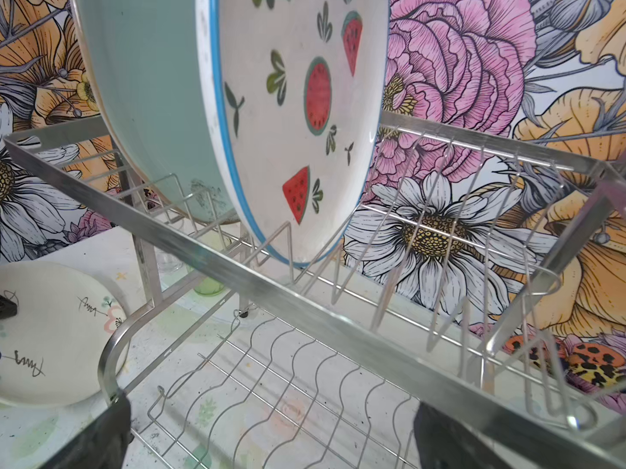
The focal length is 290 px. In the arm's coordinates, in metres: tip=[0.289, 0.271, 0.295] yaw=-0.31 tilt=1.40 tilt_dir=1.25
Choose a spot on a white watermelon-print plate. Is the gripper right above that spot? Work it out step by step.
White watermelon-print plate: at (291, 36)
Spot straight below the gripper: below the picture
Error right in the picture ≈ 0.001 m
Error up in the picture ≈ 0.126 m
Picture right, in the arm's axes = (cos(yaw), sin(yaw)) = (cos(-0.31), sin(-0.31)) = (0.952, -0.305)
Picture up, in the arm's axes = (-sin(yaw), cos(yaw)) = (0.305, 0.952)
Move = error right × picture right + error up × picture up = 0.001 × (0.952, -0.305) + 0.126 × (0.305, 0.952) = (0.039, 0.120) m
New position = tip + move = (0.289, 0.271) + (0.039, 0.120) = (0.328, 0.391) m
Distance to move = √(0.039² + 0.120²) = 0.126 m
Lined up (within 0.02 m)? 0.126 ≥ 0.02, so no
